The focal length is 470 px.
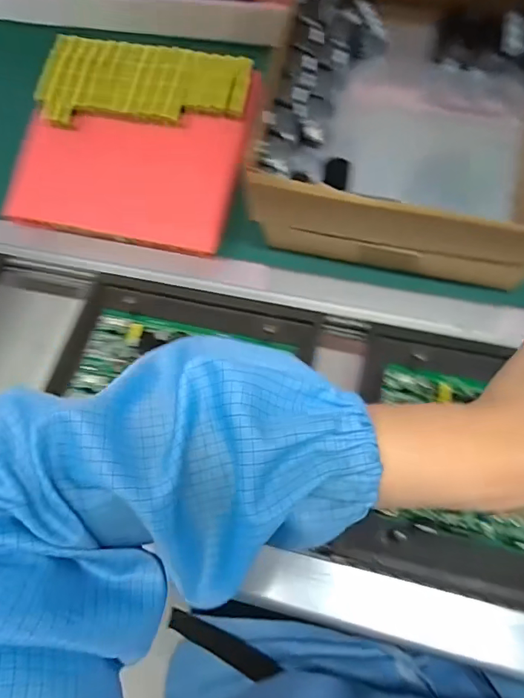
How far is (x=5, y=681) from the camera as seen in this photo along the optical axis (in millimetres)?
161

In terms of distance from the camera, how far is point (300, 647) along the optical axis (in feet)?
1.605

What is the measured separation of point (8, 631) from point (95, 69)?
59.2cm

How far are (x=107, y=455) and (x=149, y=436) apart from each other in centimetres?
2.5

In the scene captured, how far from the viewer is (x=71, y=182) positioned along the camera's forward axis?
1.879 feet

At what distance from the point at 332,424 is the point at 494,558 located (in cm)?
28.3

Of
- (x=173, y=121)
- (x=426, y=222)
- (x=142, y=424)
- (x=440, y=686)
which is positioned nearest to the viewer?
(x=142, y=424)

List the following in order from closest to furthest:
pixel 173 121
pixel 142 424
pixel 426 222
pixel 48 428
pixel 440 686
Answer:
pixel 48 428 < pixel 142 424 < pixel 426 222 < pixel 440 686 < pixel 173 121

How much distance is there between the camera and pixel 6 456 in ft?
0.687

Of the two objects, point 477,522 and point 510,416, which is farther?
point 477,522

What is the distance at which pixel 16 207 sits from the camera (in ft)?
1.839

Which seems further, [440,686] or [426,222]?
[440,686]

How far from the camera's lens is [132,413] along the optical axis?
22.4cm

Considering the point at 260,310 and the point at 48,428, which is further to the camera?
the point at 260,310

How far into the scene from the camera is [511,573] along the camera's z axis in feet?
1.280

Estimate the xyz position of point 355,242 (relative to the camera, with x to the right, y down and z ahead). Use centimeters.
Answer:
(9.4, -10.7, 46.8)

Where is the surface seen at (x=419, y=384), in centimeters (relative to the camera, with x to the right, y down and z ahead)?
(15.6, 3.5, 46.3)

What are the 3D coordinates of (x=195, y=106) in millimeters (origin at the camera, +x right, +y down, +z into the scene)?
(-77, -279, 536)

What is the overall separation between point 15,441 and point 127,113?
18.25 inches

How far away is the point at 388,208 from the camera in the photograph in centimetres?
40.2

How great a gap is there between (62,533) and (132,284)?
0.365 meters

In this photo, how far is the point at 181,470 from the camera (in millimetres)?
204

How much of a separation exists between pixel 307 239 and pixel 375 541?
29.9cm
